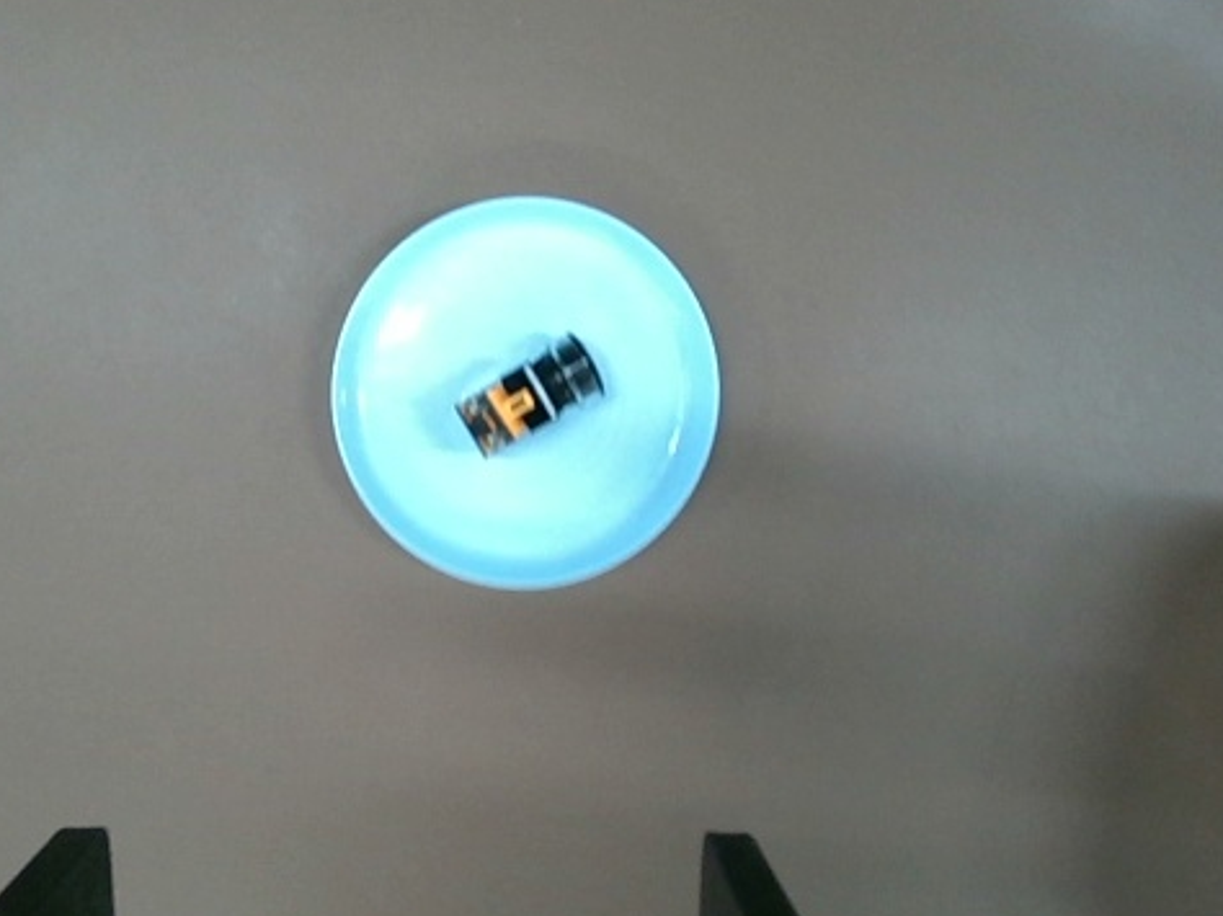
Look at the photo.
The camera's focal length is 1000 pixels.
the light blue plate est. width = 18.8 centimeters.
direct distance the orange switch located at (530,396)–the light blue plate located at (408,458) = 7.3 centimeters.
